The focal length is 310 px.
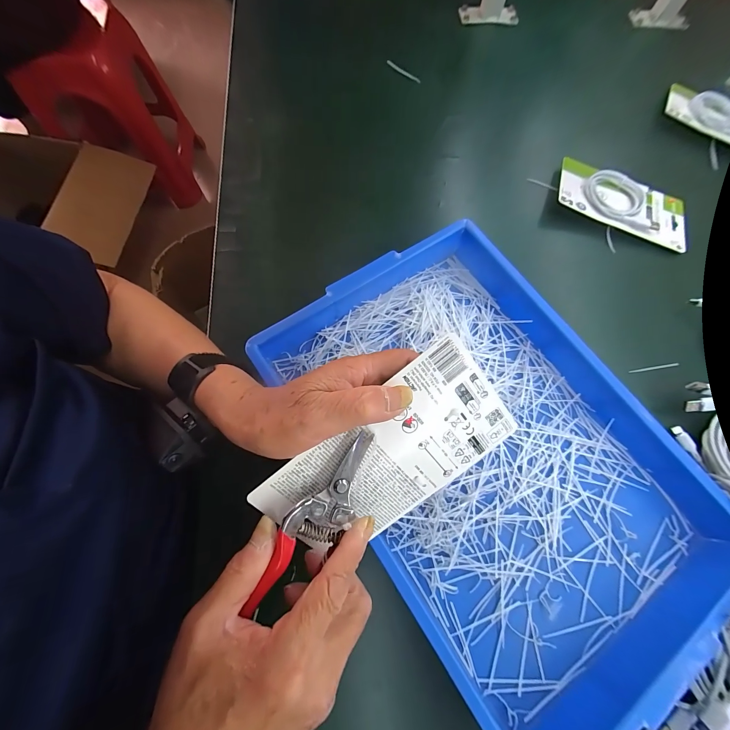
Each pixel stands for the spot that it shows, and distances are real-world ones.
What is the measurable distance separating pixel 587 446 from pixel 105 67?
152.4 cm

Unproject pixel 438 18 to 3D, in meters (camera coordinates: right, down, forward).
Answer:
(0.118, -0.555, 0.500)

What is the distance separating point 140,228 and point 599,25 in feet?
5.17

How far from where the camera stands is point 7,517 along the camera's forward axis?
150 millimetres

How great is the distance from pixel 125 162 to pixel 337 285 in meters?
1.20

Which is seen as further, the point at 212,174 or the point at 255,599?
the point at 212,174

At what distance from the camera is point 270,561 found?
0.20 metres

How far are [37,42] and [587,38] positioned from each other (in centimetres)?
127.6

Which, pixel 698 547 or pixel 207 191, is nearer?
pixel 698 547

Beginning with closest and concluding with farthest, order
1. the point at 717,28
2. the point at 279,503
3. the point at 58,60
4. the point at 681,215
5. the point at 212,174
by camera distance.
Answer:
1. the point at 279,503
2. the point at 681,215
3. the point at 717,28
4. the point at 58,60
5. the point at 212,174

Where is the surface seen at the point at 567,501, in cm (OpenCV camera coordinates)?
(19.7, 13.2, 30.3)

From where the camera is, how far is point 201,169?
1.38m

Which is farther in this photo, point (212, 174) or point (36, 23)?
point (212, 174)

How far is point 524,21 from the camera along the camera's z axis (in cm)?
49.2

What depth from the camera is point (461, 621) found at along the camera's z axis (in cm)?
27.4

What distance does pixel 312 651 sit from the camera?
6.76 inches

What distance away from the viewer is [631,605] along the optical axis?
0.920 feet

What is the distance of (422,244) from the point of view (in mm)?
339

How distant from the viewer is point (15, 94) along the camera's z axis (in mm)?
997

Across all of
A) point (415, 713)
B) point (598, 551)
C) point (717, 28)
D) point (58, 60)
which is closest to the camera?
point (415, 713)

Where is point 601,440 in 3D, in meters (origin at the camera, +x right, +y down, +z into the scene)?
(0.241, 0.077, 0.319)

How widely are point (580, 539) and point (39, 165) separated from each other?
1683mm
